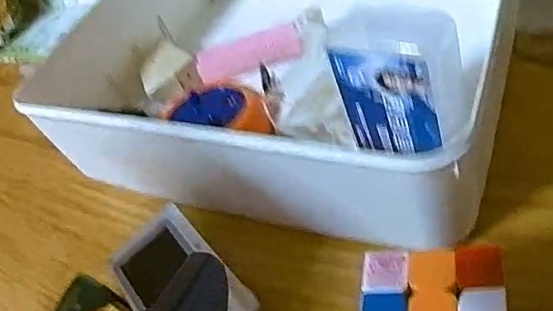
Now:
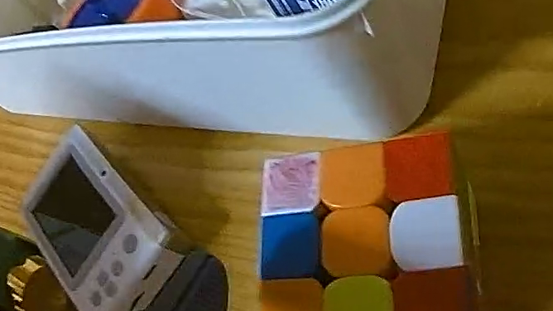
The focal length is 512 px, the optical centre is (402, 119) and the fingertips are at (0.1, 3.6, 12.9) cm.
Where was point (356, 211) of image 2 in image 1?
[434, 293]
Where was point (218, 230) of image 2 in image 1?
[295, 307]
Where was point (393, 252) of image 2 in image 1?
out of view
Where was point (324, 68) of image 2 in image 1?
[414, 197]
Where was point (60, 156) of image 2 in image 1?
[155, 226]
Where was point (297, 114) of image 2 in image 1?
[377, 225]
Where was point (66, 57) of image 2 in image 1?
[165, 145]
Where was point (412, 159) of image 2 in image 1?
[474, 262]
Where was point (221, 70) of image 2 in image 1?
[320, 185]
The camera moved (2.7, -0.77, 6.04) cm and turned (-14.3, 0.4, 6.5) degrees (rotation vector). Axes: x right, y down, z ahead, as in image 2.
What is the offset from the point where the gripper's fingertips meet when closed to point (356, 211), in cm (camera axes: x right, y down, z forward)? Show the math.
In image 1: (434, 293)
Lens distortion: small
With the camera's turn undone = (434, 293) rotated by (14.3, -0.4, -6.5) degrees = (440, 155)
Disparity in x = 440 - 356 = 84 px
Pixels from centre = 440 - 402 = 38 px
Depth = (focal length × move right - pixels from centre × move ahead) / disparity = (512 × 2.7 - 38 × 6.04) / 84 = (1382.4 - 229.52) / 84 = 1152.88 / 84 = 13.7 cm
Right of the camera = (x - centre x) × depth / focal length = (356 - 402) × 13.7 / 512 = -1.2 cm
Down from the camera = (y - centre y) × depth / focal length = (211 - 119) × 13.7 / 512 = 2.5 cm
From the fingertips = (right, down, depth) - fingertips = (-1.2, 2.5, 13.7) - (0.1, 3.6, 12.9) = (-1.3, -1.1, 0.8) cm
Is that point where the fingertips would close? maybe
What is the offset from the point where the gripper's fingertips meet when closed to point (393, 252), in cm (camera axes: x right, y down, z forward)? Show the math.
In image 1: out of view, so can't triangulate
Depth ≈ 12.0 cm
Right of the camera = (x - centre x) × depth / focal length = (393 - 402) × 12.0 / 512 = -0.2 cm
Down from the camera = (y - centre y) × depth / focal length = (252 - 119) × 12.0 / 512 = 3.1 cm
From the fingertips = (right, down, depth) - fingertips = (-0.2, 3.1, 12.0) - (0.1, 3.6, 12.9) = (-0.3, -0.5, -0.9) cm
Is that point where the fingertips would close? yes
